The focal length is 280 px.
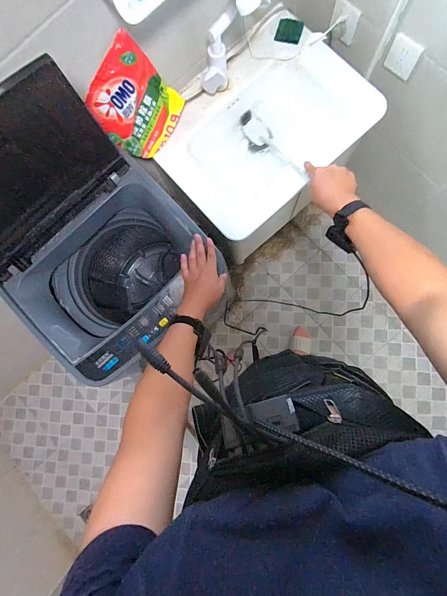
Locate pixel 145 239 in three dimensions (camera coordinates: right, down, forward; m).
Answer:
(-0.342, -0.256, 1.246)

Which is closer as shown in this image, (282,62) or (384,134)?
(282,62)

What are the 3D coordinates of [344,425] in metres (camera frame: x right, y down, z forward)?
(0.119, 0.125, 0.277)

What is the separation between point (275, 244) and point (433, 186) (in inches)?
31.31

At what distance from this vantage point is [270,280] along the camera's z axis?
1.66 meters

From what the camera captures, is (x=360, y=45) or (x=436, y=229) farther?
(x=436, y=229)

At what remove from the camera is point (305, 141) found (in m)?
0.90

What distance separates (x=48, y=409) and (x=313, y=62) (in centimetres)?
213.4

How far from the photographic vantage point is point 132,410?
0.42m

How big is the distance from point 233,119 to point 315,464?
97.8 centimetres

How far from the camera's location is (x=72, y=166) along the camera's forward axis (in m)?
0.65

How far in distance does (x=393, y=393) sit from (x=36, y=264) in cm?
175.6

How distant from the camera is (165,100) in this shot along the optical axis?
0.80 metres

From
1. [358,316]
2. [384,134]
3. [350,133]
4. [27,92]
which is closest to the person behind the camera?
[27,92]

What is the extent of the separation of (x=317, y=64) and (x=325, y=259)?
3.201 ft

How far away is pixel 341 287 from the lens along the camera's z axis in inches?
63.54

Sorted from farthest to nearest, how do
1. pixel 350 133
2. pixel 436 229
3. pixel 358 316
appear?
pixel 358 316, pixel 436 229, pixel 350 133

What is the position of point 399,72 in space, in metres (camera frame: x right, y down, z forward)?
(0.530, -0.679, 0.856)

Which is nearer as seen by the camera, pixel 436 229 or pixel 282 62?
pixel 282 62

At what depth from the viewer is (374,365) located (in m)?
1.58

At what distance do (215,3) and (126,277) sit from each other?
3.109ft

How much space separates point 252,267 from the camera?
1669 mm

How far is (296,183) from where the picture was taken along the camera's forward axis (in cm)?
90.8
